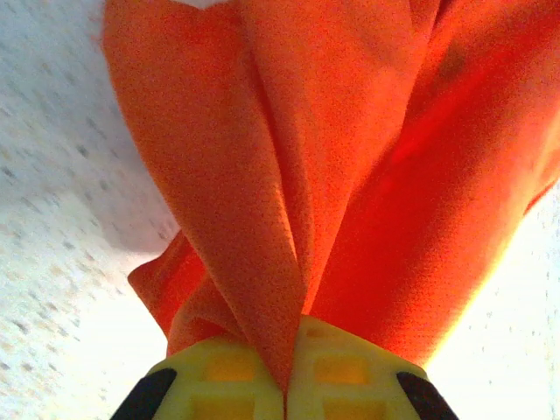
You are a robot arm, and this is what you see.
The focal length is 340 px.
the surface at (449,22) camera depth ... 190 mm
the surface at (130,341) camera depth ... 155 mm
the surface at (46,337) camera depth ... 144 mm
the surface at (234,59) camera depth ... 142 mm
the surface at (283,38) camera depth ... 145 mm
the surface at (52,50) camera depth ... 131 mm
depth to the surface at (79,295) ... 146 mm
